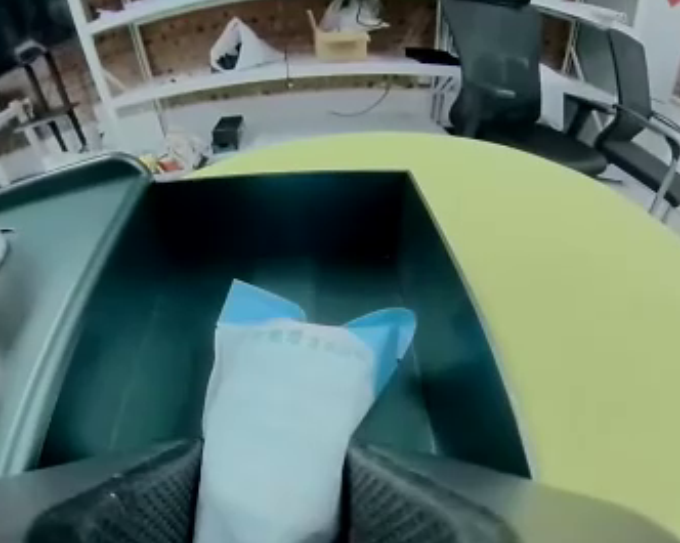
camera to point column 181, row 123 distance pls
It's 214.7cm away.
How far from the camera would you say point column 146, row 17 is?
Its depth is about 155.6cm.
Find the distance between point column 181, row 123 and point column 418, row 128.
Roughly 178.8cm.
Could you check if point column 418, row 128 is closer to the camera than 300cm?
Yes
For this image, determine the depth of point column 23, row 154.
199.0cm or so.
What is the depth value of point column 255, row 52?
Looks like 145.2cm.
